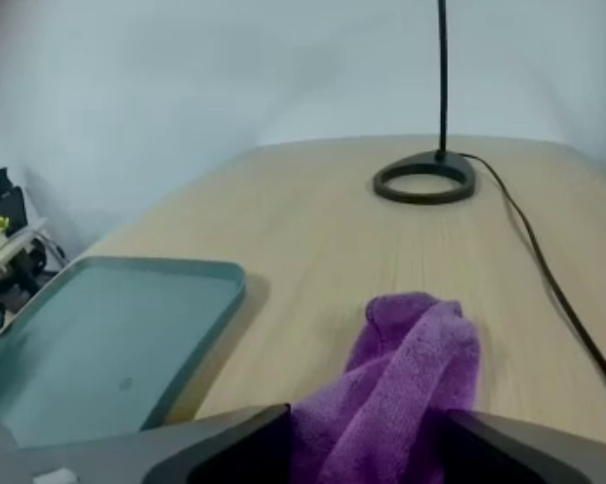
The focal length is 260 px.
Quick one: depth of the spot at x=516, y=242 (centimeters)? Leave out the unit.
18.2
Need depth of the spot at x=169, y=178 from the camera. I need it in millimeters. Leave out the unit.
1142
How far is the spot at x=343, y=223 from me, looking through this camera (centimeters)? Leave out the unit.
26.9
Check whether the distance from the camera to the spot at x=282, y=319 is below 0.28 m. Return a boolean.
True
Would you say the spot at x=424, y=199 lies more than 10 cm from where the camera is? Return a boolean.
True
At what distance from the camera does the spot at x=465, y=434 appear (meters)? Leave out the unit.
0.051
